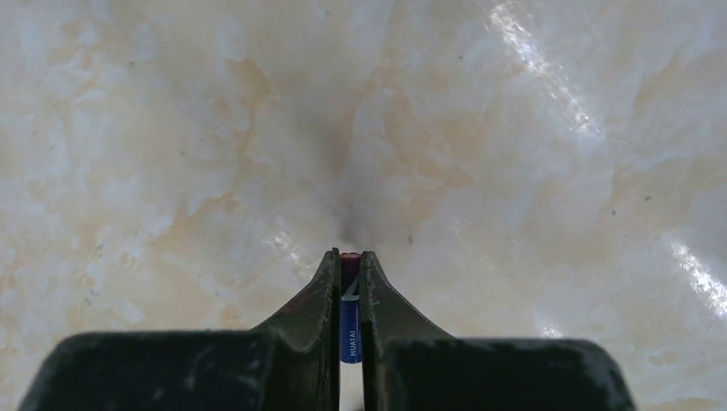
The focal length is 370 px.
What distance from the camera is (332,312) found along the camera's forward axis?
0.090 meters

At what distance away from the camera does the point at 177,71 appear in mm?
148

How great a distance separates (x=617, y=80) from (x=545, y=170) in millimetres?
38

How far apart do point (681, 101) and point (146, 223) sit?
0.222 m

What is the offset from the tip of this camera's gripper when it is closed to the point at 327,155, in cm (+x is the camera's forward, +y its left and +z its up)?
(0.1, 1.1, 4.2)

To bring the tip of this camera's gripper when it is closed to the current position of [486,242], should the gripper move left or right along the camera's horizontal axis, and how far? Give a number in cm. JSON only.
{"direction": "right", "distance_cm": 5.5}

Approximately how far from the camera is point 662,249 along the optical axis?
0.145m

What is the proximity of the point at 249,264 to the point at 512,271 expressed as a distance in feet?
0.382

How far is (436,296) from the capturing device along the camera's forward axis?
6.46 inches

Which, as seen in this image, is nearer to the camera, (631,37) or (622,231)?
(631,37)

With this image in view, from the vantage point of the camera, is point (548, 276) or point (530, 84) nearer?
point (530, 84)

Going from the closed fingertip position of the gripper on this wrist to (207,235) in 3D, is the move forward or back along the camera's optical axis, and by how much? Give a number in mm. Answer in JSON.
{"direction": "forward", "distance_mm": 20}

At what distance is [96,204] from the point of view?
171 mm

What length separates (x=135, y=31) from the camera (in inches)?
5.69

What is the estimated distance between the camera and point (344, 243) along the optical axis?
161 mm

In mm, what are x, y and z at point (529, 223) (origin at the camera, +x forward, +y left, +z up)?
(149, -67, -6)

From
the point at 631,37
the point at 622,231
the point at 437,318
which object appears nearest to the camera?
the point at 631,37

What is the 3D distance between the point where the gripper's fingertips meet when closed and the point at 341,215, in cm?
2.0

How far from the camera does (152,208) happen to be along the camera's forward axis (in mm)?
168

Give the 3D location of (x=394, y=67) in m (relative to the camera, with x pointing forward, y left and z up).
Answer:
(0.137, -0.011, 0.052)

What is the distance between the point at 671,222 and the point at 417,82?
0.112m

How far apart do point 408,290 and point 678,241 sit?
108mm

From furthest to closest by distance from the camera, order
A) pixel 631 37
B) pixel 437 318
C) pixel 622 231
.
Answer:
pixel 437 318, pixel 622 231, pixel 631 37

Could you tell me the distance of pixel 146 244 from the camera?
0.174m

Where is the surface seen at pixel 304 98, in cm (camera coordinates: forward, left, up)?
(14.5, 2.3, 4.3)

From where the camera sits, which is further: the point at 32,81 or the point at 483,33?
the point at 32,81

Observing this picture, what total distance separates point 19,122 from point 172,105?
0.075m
